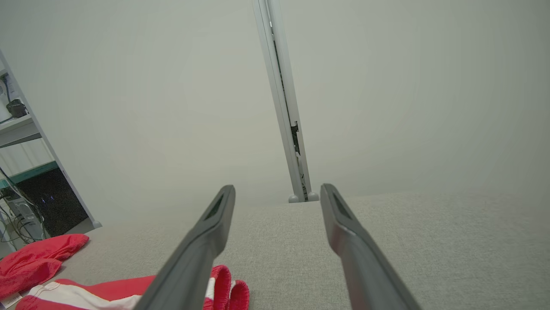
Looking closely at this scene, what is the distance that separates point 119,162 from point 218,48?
23.81 inches

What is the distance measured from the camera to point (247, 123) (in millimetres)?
707

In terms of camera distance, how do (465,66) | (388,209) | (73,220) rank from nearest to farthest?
(388,209) → (465,66) → (73,220)

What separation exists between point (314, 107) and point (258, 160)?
26.0 cm

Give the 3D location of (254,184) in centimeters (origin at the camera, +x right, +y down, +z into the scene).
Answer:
(-7.2, 10.8, 77.9)

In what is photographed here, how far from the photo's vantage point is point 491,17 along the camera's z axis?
1.646ft

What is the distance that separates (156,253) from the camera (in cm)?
39.5

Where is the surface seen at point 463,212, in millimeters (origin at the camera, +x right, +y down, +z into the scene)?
(300, 91, 329)

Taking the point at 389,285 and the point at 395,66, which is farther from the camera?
the point at 395,66

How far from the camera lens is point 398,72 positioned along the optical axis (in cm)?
58.8

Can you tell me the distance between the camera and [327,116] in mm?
666

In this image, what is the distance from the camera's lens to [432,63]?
56.4cm

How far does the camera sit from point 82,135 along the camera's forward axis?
32.09 inches

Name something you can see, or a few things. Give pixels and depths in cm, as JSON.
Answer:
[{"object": "red garment", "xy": [108, 285], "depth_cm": 30.0}]

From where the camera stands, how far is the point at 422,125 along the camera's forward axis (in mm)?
623

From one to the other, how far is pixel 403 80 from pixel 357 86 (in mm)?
125

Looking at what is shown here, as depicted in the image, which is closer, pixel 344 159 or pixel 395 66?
pixel 395 66

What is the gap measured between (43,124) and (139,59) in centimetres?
55.6
